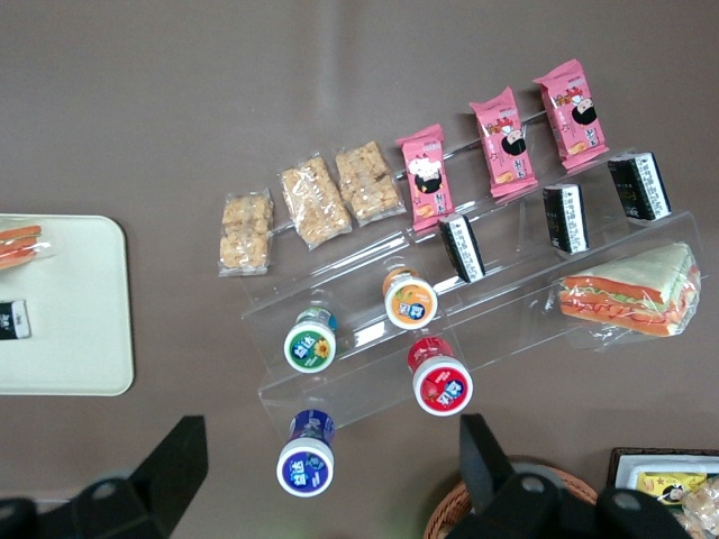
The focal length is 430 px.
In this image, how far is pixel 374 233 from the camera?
61.1cm

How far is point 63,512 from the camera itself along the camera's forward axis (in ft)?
0.317

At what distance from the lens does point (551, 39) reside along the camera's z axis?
1.879 feet

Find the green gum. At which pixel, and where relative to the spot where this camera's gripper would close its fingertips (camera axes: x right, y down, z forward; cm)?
[310,341], offset (-4.8, 2.3, 30.7)

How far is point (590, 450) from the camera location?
0.668m

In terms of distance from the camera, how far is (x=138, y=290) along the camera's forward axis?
0.623 m

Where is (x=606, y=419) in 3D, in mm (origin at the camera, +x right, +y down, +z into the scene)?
(371, 230, 659)

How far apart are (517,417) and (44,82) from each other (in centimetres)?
82.3

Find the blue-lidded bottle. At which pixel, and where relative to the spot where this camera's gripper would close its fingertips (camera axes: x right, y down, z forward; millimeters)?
[306, 463], offset (-46, 132, 259)

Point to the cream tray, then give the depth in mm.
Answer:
(66, 337), 630 mm

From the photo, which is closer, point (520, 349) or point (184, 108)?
point (184, 108)

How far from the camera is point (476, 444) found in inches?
4.53

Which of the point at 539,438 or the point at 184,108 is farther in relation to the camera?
the point at 539,438

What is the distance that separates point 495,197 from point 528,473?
50.5 centimetres

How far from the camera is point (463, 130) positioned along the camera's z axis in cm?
59.1

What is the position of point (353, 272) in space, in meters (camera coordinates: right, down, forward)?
(-0.016, 0.003, 0.620)

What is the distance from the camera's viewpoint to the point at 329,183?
56.5cm

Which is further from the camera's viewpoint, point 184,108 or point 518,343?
point 518,343

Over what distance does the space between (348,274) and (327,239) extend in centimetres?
7.5

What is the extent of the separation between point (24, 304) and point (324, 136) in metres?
0.497
